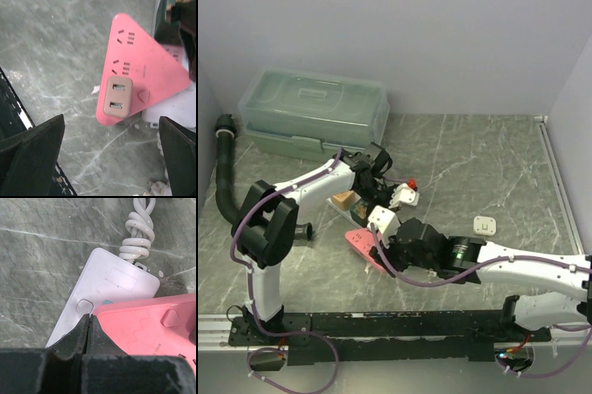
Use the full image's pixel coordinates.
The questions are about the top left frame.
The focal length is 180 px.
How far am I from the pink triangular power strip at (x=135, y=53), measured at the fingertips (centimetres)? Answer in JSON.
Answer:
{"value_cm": 11.7}
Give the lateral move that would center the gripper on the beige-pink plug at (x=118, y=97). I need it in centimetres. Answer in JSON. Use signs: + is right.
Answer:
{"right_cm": 0.5}
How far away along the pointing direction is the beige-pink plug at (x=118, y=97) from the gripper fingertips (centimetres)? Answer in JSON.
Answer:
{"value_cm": 3.5}
